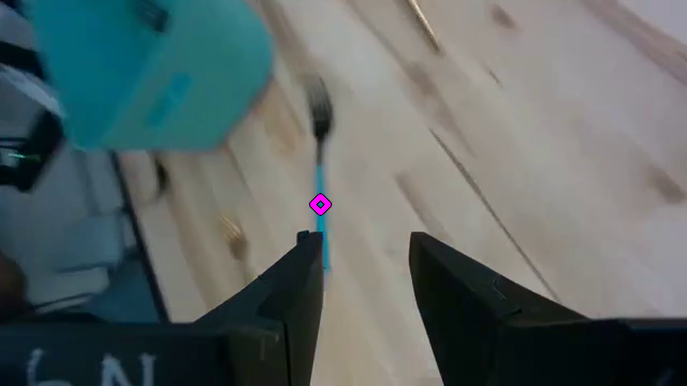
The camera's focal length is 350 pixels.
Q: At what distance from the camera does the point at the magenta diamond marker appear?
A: approximately 30.5 centimetres
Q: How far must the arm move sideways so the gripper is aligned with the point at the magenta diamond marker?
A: left 3.0 centimetres
